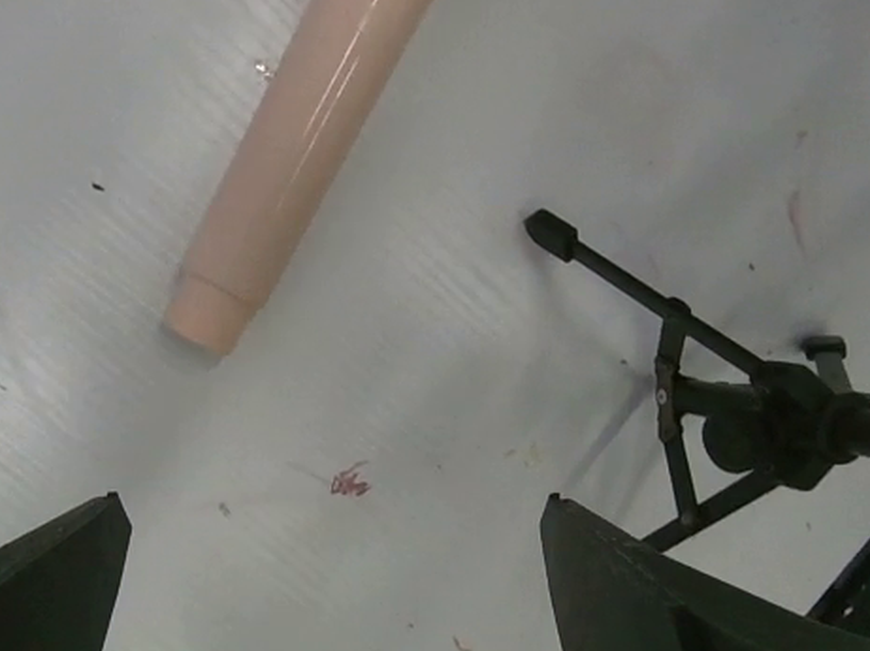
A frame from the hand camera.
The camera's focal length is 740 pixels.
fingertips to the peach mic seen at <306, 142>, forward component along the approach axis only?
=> Roughly 141 millimeters.
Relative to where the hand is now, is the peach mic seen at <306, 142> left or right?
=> Left, that's it.
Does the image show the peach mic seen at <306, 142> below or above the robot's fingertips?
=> In the image, the peach mic seen at <306, 142> is above the robot's fingertips.
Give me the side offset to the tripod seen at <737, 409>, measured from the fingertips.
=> 130 millimeters to the right, approximately.
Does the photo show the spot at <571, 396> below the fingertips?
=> No.
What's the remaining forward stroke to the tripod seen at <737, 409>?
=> About 79 millimeters, forward only.
